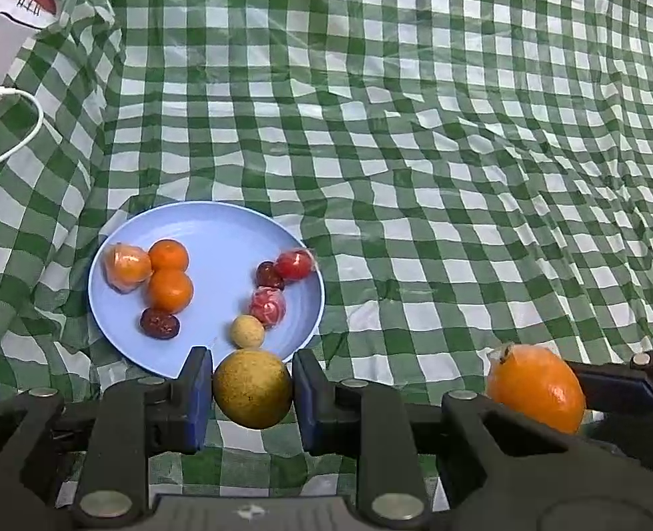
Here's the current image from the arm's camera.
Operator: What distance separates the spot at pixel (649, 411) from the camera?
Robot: 0.150 metres.
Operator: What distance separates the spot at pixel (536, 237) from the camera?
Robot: 0.585 metres.
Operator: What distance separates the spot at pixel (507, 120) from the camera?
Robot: 0.765 metres.
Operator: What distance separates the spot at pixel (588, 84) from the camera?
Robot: 0.805 metres.
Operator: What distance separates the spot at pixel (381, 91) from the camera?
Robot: 0.730 metres.
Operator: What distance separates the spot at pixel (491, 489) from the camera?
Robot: 0.064 metres.
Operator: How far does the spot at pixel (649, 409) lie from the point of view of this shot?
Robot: 0.150 metres.
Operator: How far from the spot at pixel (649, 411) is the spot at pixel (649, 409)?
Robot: 0.001 metres.
